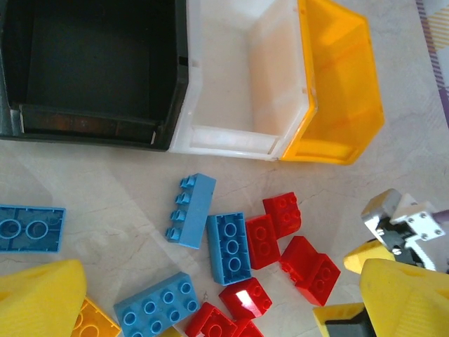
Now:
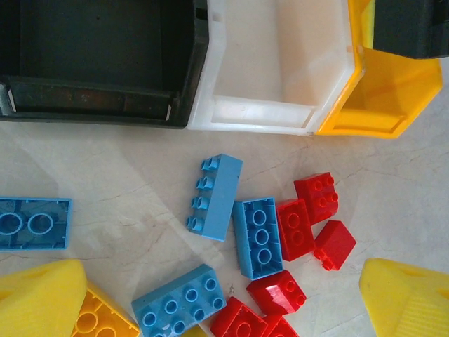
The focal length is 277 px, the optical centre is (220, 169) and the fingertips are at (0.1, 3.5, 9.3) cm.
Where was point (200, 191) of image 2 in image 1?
[178, 206]
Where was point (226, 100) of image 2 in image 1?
[203, 129]
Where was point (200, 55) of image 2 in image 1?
[181, 92]
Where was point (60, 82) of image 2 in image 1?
[63, 110]
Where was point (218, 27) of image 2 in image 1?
[196, 71]
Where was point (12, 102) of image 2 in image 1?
[22, 125]
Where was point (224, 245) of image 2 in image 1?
[199, 255]
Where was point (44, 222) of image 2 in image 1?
[40, 228]
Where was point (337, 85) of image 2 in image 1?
[295, 119]
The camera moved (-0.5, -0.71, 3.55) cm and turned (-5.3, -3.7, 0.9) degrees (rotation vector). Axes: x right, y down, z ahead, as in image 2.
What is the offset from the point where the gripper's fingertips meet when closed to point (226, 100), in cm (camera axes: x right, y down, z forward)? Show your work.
Same point in image 1: (203, 129)
Lens distortion: small
Without the rotation = (203, 129) rotated by (5.3, 3.7, -0.9) degrees = (220, 103)
Disparity in x = 220 − 226 = -6 px, too small to triangulate
Depth ≈ 20.1 cm
Right of the camera = (x − centre x) × depth / focal length = (226 − 220) × 20.1 / 277 = 0.4 cm
Down from the camera = (y − centre y) × depth / focal length = (100 − 169) × 20.1 / 277 = -5.0 cm
From the fingertips = (right, down, depth) − fingertips = (0.4, -5.0, 20.1) − (0.1, 3.5, 9.3) = (0.3, -8.5, 10.8) cm
Between the fingers? no
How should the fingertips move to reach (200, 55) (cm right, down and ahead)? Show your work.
Same point in image 1: (181, 92)
Lens distortion: small
Without the rotation = (181, 92) rotated by (5.3, 3.7, -0.9) degrees = (197, 65)
Disparity in y = 65 − 55 = 10 px
Pixels from centre = 65 − 169 = -104 px
Depth = (focal length × move down − pixels from centre × move ahead) / disparity = (277 × (-0.71) − (-104) × 3.55) / 10 = (-196.67 − (-369.2)) / 10 = 172.53 / 10 = 17.3 cm
Right of the camera = (x − centre x) × depth / focal length = (200 − 220) × 17.3 / 277 = -1.2 cm
Down from the camera = (y − centre y) × depth / focal length = (55 − 169) × 17.3 / 277 = -7.1 cm
From the fingertips = (right, down, depth) − fingertips = (-1.2, -7.1, 17.3) − (0.1, 3.5, 9.3) = (-1.3, -10.6, 8.0) cm
Between the fingers? no
